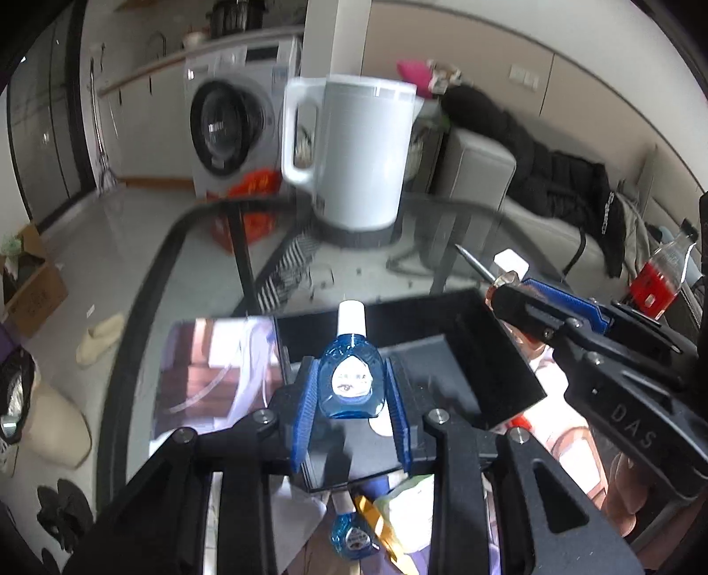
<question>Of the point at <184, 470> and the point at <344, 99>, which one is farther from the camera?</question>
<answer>point at <344, 99></answer>
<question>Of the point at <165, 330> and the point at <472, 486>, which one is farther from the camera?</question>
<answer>point at <165, 330></answer>
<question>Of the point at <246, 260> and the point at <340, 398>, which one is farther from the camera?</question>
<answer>point at <246, 260></answer>
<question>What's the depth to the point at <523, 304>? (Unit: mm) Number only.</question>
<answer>110</answer>
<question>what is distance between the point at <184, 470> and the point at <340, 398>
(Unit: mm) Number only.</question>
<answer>71</answer>
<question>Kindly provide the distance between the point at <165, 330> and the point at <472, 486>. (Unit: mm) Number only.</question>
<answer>308</answer>
